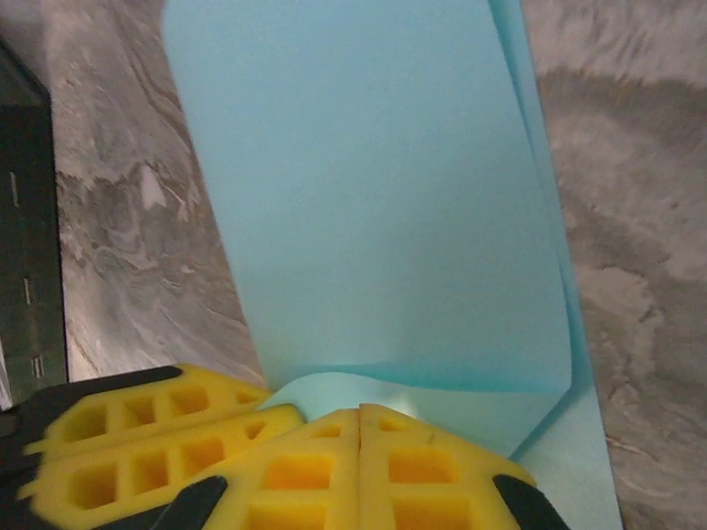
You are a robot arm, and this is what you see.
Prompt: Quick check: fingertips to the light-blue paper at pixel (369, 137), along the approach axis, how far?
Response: 0.9 inches

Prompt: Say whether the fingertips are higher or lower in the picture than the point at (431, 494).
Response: higher

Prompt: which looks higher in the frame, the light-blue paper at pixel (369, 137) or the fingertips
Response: the light-blue paper at pixel (369, 137)

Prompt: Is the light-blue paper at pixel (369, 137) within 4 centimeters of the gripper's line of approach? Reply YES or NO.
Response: NO

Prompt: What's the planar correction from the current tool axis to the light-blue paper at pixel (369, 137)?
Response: right by 0.1 inches, then up by 2.3 inches

